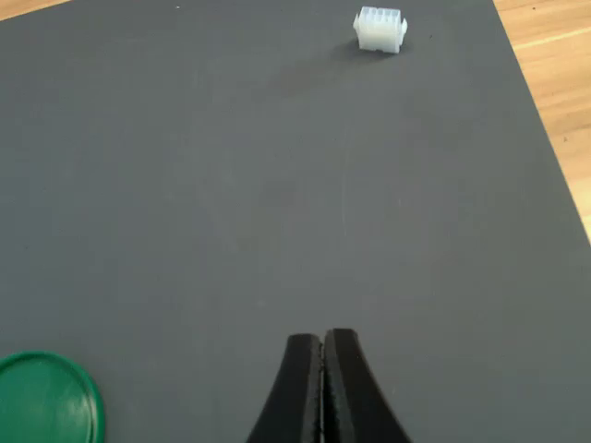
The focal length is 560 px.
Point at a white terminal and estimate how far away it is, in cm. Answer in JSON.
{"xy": [379, 27], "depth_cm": 32.7}
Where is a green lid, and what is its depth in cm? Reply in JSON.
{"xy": [50, 399], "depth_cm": 29.8}
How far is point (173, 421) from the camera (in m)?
0.283
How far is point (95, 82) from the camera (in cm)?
37.8
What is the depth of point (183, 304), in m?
0.306
